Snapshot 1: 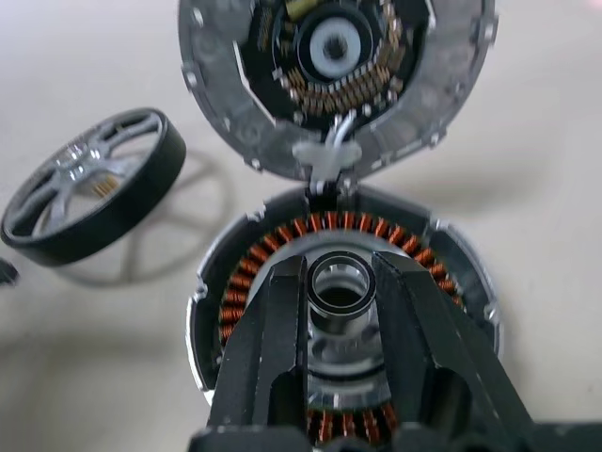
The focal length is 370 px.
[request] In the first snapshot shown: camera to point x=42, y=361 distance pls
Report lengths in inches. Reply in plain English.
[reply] The z-distance from the camera to point x=42, y=361 is 5.7 in.
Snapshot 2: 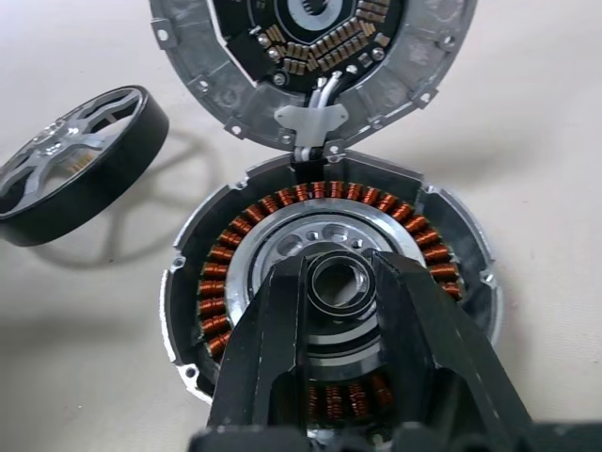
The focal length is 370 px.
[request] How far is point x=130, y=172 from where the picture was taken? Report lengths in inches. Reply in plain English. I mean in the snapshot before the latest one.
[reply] Point x=130, y=172 appears at a camera distance of 5.7 in.
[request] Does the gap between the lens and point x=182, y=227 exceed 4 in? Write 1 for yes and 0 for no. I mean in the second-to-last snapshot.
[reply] 1
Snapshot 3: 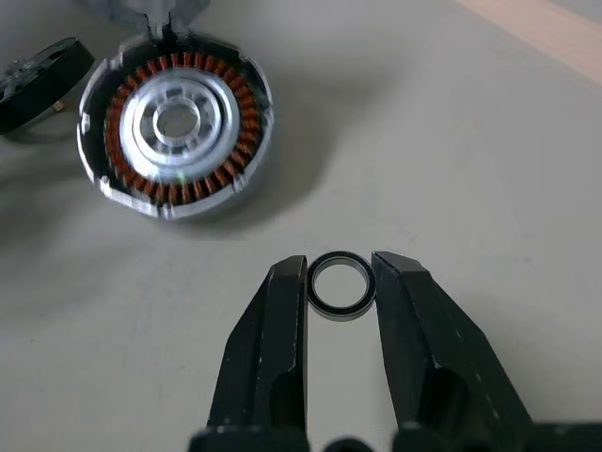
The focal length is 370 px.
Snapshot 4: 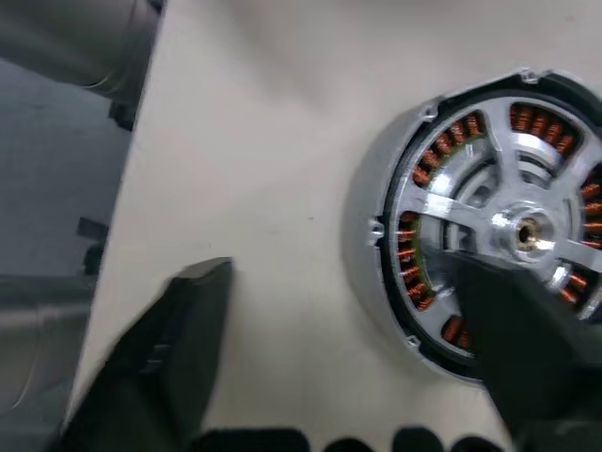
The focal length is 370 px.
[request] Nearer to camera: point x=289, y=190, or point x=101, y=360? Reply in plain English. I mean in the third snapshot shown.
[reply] Measured from the camera, the closer of point x=289, y=190 and point x=101, y=360 is point x=101, y=360.
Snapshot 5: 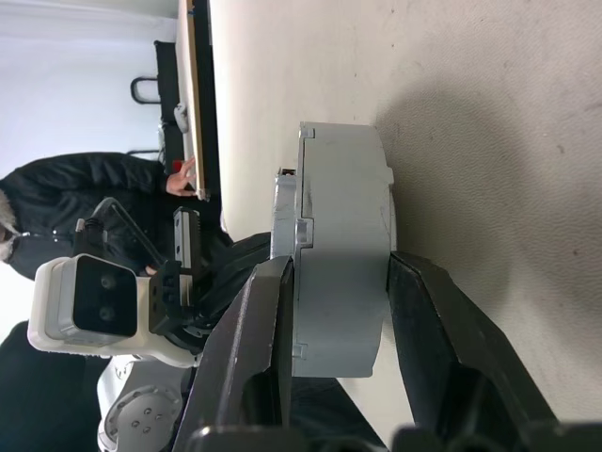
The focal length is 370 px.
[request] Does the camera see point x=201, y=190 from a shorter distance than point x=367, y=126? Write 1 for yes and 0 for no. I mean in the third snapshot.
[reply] 1
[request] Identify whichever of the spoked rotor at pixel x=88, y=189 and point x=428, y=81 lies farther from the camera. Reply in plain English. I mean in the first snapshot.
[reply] Out of the spoked rotor at pixel x=88, y=189 and point x=428, y=81, the one further from the camera is the spoked rotor at pixel x=88, y=189.
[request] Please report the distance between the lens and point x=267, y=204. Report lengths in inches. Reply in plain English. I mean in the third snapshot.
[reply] Looking through the camera, point x=267, y=204 is about 7.4 in away.
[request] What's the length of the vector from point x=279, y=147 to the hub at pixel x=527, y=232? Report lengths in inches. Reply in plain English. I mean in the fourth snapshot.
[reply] As the crow flies, point x=279, y=147 to the hub at pixel x=527, y=232 is 3.0 in.
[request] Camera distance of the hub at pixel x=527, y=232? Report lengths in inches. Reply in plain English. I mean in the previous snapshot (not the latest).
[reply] The hub at pixel x=527, y=232 appears at a camera distance of 4.0 in.
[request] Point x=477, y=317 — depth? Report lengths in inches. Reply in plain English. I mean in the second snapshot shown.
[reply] Relative to the camera, point x=477, y=317 sits at a depth of 4.0 in.
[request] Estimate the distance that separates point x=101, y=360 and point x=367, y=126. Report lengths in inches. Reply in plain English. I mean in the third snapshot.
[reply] As the crow flies, point x=101, y=360 to point x=367, y=126 is 6.8 in.
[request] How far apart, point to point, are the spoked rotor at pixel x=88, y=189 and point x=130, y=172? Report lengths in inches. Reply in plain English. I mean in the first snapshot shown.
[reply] Point x=130, y=172 lies at a distance from the spoked rotor at pixel x=88, y=189 of about 0.9 in.
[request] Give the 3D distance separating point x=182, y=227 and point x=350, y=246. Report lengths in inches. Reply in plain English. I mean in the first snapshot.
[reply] A straight line from point x=182, y=227 to point x=350, y=246 would be 3.5 in long.
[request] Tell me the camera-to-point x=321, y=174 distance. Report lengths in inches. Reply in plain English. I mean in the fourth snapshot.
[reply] Point x=321, y=174 sits 4.6 in from the camera.
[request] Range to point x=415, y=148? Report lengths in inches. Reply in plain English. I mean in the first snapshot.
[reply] The z-distance from the camera to point x=415, y=148 is 5.2 in.
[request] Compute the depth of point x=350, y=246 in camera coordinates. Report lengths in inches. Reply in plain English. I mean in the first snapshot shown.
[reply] In camera coordinates, point x=350, y=246 has a depth of 5.3 in.
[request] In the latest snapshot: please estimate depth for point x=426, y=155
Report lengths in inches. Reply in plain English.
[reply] Along the camera's viewing axis, point x=426, y=155 is 4.9 in out.
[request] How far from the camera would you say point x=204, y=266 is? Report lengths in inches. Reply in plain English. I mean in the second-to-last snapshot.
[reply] The range from the camera to point x=204, y=266 is 3.5 in.
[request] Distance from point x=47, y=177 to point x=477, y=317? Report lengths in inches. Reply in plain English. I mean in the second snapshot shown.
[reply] Point x=477, y=317 and point x=47, y=177 are 6.5 in apart.
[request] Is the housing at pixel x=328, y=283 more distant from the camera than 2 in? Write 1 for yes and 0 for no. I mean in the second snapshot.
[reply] 1
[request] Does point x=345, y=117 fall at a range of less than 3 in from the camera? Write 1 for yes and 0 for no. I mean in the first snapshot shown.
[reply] 0
